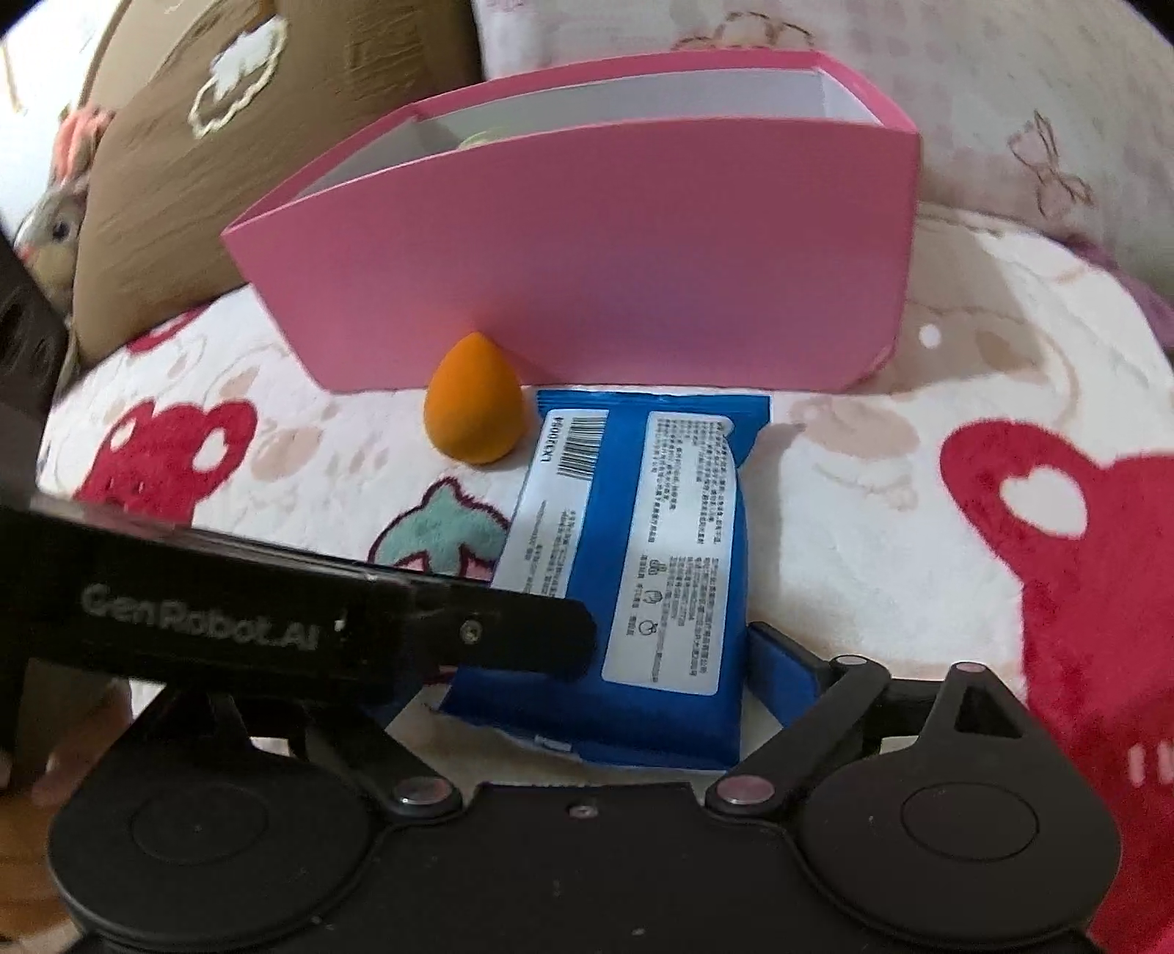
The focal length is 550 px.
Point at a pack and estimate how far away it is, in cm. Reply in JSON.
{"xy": [646, 558], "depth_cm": 14.2}
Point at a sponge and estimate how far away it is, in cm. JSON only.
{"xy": [472, 414], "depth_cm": 19.7}
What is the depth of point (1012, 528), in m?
0.14
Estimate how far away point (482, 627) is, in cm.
10.9
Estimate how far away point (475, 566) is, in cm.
18.6
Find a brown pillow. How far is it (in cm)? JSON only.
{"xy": [221, 147], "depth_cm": 33.0}
